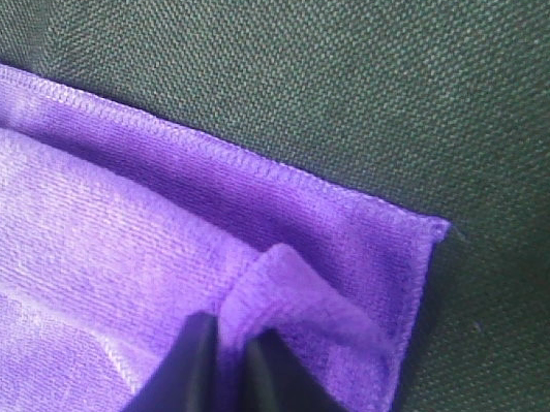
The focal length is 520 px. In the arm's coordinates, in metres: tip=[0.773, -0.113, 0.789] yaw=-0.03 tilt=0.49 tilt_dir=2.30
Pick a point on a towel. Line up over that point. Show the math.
Towel: pixel (66, 221)
Going straight down, the gripper lands at: (271, 310)
Error right in the picture ≈ -0.052 m
Error up in the picture ≈ 0.028 m
Picture right, in the arm's axes = (cos(yaw), sin(yaw)) = (cos(-0.03), sin(-0.03)) = (1.000, -0.030)
Picture up, in the arm's axes = (-sin(yaw), cos(yaw)) = (0.030, 1.000)
Move = error right × picture right + error up × picture up = -0.052 × (1.000, -0.030) + 0.028 × (0.030, 1.000) = (-0.051, 0.030) m
Goal = tip + move = (0.773, -0.113) + (-0.051, 0.030) = (0.722, -0.083) m
Distance to move = √((-0.051)² + 0.030²) = 0.059 m
Lined up before moving (within 0.02 m)? 0.059 ≥ 0.02, so no
